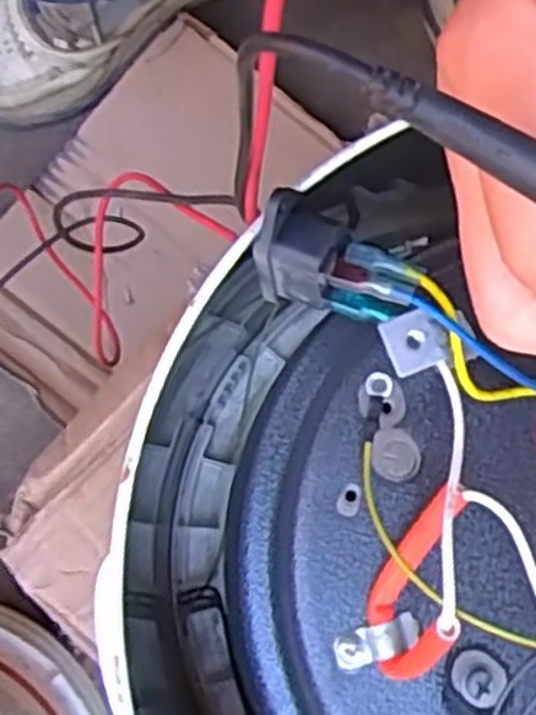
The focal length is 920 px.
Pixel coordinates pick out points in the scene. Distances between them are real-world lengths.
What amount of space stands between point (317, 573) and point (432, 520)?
3.7cm

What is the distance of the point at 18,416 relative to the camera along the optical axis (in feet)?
2.099

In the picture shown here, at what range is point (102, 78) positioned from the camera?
2.022 ft

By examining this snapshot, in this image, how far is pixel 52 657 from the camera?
1.923 ft

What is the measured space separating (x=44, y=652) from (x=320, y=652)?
0.372 meters

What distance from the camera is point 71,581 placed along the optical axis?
1.502 feet

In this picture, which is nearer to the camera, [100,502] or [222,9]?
[100,502]

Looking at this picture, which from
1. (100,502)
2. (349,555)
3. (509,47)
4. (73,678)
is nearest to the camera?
(509,47)

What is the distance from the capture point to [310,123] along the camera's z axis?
607mm

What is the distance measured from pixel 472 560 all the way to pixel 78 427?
264 mm

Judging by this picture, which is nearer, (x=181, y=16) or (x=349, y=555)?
(x=349, y=555)

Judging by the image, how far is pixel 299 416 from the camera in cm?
28.1

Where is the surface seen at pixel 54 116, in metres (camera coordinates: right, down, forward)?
(-0.150, -0.170, 0.637)

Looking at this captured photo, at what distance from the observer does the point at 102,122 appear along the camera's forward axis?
610 millimetres

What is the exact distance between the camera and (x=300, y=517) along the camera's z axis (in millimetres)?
266

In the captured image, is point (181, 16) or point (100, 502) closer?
point (100, 502)

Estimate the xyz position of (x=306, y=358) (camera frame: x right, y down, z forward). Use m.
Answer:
(0.012, 0.000, 0.289)

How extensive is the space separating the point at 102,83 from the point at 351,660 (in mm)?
473

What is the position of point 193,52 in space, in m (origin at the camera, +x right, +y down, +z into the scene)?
(-0.051, -0.209, 0.612)

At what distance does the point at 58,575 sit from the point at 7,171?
32.1cm

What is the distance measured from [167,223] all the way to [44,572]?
0.866ft

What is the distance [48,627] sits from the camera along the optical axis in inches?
23.84

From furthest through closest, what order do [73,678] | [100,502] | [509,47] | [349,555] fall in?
[73,678] > [100,502] > [349,555] > [509,47]
